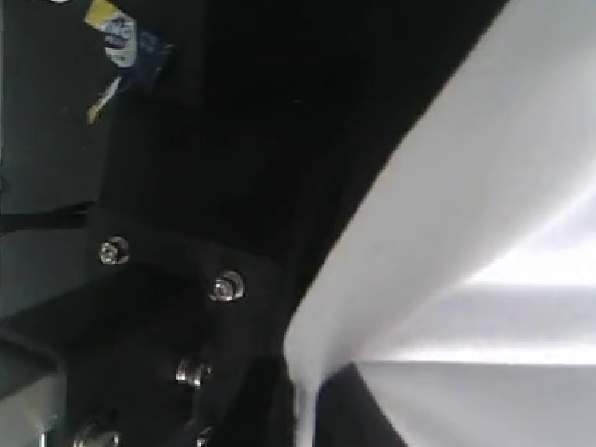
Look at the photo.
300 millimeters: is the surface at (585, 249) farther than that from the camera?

No

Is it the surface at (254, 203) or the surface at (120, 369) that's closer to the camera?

The surface at (120, 369)

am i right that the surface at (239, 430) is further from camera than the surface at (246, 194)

No

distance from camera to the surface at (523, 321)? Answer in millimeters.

Around 158 millimeters

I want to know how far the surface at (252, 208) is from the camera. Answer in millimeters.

Around 214 millimeters

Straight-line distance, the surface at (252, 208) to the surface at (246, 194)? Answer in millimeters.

Around 7 millimeters

